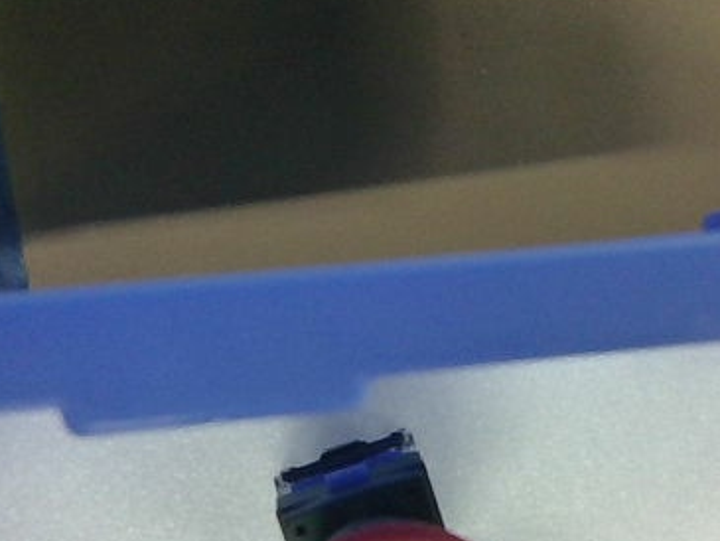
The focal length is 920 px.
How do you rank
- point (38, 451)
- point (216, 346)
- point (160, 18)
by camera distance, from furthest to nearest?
point (160, 18) → point (38, 451) → point (216, 346)

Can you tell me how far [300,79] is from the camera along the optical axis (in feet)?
0.752

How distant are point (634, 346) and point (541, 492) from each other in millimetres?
122

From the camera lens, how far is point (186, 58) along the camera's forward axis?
8.99 inches

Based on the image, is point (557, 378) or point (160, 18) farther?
point (160, 18)

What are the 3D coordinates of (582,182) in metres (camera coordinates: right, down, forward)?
(0.056, -0.022, 0.231)

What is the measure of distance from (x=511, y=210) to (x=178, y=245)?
83 mm

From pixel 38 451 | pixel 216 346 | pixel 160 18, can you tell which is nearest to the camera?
pixel 216 346

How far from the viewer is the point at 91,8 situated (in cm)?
22.8

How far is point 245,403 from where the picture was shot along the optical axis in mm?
91

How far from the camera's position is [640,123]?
23.2cm

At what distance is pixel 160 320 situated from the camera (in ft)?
0.299

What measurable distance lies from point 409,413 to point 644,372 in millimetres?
55

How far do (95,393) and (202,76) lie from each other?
0.150m

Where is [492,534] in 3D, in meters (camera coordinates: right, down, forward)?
(0.030, 0.060, 0.205)

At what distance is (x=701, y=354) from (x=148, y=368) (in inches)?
6.00

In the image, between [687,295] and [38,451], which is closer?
[687,295]

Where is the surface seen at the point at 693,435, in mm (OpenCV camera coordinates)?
(77, 38, 207)

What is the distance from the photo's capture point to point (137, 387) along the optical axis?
0.091 meters

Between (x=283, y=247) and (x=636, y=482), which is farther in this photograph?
(x=283, y=247)

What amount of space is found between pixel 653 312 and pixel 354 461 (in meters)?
0.115

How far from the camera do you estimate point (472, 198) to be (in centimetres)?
23.0

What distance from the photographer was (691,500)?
20.7cm
